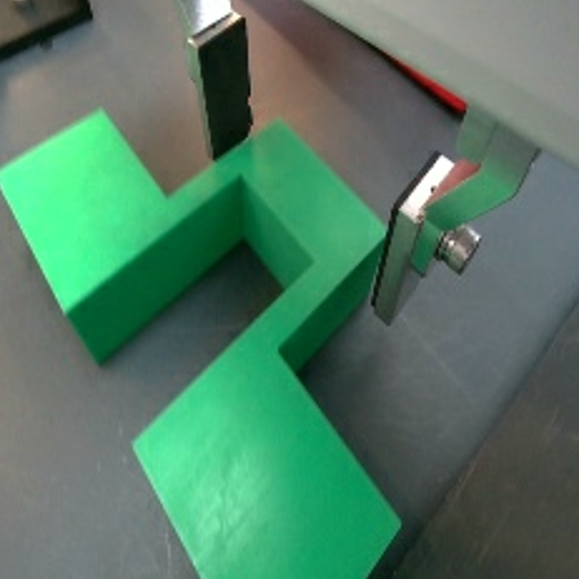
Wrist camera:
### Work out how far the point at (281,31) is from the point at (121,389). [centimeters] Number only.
18.8

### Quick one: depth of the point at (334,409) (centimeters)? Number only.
14.4

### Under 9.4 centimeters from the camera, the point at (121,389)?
no

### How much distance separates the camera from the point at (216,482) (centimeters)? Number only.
10.3

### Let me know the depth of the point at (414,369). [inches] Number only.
6.0

